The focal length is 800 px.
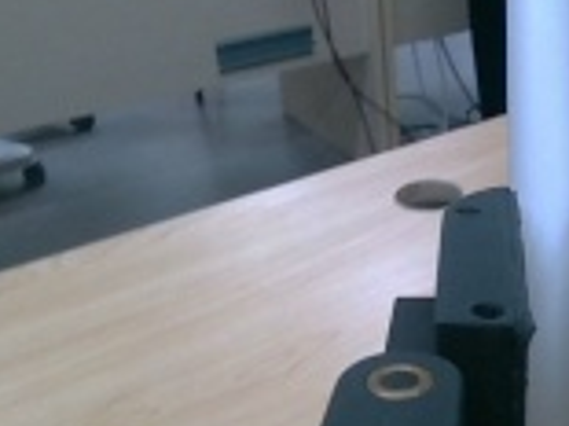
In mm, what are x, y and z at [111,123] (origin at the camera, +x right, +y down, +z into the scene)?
(-443, -242, 2308)

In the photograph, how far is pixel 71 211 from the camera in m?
1.88

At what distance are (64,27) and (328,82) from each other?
2.096 ft

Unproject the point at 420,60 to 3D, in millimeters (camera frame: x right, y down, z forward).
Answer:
(346, -388, 2005)

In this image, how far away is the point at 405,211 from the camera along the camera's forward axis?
55.7 cm

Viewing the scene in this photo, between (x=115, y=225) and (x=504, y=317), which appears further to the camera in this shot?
(x=115, y=225)

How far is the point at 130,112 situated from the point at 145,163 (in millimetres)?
348

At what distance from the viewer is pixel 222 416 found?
39.9 centimetres

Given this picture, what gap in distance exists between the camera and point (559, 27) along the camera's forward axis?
0.385 feet

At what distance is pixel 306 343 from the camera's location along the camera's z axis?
1.443 feet

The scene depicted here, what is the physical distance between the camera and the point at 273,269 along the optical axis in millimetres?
511

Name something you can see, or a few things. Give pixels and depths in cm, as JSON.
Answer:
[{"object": "long white plastic tube", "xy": [552, 141], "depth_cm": 11.1}]

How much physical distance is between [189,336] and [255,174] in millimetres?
1508

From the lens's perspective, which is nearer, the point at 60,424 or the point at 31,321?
the point at 60,424

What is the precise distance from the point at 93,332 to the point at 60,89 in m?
1.14

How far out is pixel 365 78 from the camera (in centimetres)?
179.0

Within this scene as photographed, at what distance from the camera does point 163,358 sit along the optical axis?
44.8cm

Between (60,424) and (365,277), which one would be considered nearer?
(60,424)
